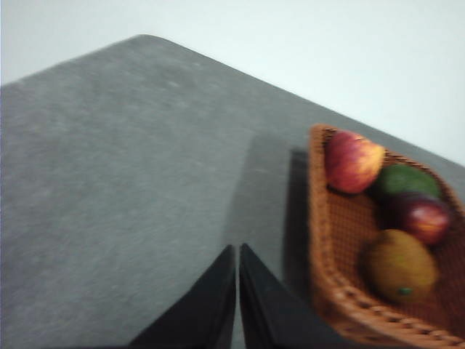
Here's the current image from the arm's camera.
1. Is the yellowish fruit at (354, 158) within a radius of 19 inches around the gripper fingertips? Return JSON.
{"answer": true}
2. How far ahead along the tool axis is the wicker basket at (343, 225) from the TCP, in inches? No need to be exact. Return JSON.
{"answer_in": 8}
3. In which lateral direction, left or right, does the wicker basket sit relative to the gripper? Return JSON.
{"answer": "right"}
